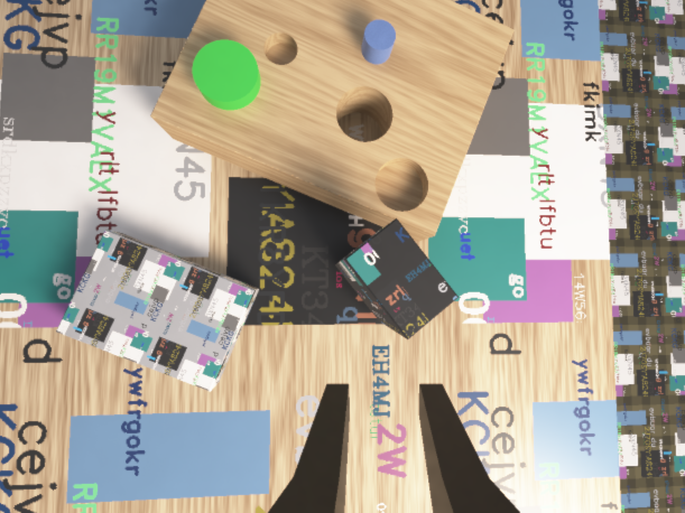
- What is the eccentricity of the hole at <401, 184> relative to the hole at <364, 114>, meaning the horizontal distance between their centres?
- 5.5 centimetres
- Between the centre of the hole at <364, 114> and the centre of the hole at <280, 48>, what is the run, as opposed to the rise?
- 7.2 centimetres
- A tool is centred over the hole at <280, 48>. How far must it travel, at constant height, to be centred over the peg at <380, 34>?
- 6.5 centimetres
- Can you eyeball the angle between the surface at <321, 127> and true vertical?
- 90 deg
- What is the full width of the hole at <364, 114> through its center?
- 3.9 centimetres
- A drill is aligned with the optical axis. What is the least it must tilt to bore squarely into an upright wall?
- 85 deg
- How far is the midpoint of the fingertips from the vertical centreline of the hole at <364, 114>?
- 14.6 centimetres
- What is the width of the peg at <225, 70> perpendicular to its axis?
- 4.1 centimetres
